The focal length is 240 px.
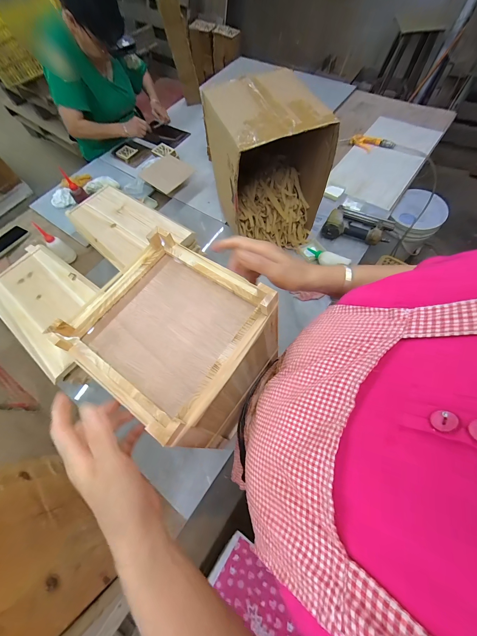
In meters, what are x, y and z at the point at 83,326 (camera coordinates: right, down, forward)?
(-0.208, 0.012, 0.319)

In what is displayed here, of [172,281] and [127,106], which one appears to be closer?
[172,281]

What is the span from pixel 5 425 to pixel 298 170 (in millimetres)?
1054

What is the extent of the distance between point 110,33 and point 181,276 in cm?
117.0

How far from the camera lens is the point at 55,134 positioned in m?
1.949

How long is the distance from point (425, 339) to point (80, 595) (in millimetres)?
570

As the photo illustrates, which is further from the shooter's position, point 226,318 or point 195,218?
point 195,218

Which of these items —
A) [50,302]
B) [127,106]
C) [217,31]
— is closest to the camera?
[50,302]

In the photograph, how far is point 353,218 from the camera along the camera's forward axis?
87.0 cm

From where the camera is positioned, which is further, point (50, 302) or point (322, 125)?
point (50, 302)

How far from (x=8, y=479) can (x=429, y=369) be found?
0.650 meters

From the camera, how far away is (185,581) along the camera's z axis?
0.221 m

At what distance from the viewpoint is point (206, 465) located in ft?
1.983

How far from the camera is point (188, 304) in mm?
335

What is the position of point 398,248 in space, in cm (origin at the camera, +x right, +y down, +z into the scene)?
(89.8, -39.1, 133.3)

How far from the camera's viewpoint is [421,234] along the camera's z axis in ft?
4.099

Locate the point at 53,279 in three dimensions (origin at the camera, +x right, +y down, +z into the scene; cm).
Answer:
(-55.3, -11.5, 71.2)

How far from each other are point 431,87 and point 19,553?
2.836m

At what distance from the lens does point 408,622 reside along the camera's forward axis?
0.372ft

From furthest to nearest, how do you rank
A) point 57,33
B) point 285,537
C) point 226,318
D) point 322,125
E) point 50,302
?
1. point 57,33
2. point 50,302
3. point 322,125
4. point 226,318
5. point 285,537

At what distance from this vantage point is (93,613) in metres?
0.349

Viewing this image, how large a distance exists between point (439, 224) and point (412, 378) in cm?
143.5

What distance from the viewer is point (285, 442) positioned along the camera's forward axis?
7.93 inches
